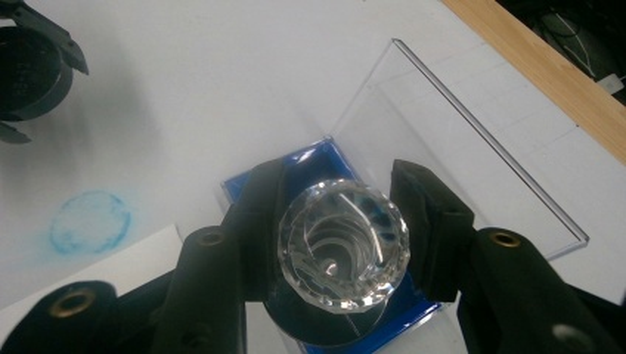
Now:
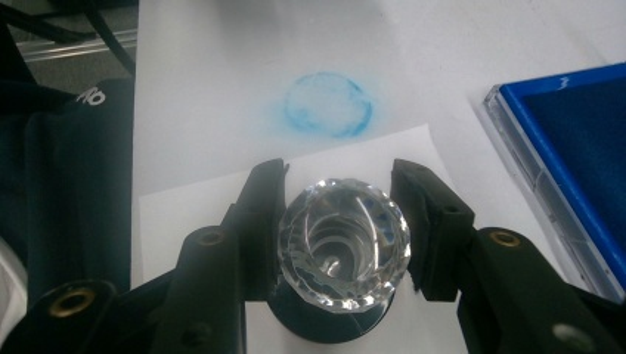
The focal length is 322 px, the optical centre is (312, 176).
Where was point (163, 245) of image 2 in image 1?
out of view
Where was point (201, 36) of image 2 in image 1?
out of view
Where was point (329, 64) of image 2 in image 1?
[95, 182]
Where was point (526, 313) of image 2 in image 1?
on the gripper
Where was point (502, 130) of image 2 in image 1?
hidden
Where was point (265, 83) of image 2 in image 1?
[31, 214]
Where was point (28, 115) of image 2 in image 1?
out of view
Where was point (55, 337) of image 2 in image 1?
on the gripper
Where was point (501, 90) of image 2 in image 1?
[225, 185]
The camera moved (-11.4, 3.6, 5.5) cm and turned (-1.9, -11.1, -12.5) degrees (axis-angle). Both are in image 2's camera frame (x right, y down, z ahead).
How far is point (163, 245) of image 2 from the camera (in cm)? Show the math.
In image 1: out of view, so can't triangulate
Estimated depth ≈ 14.4 cm
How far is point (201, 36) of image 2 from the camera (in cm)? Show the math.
In image 1: out of view, so can't triangulate
Estimated depth ≈ 20.2 cm
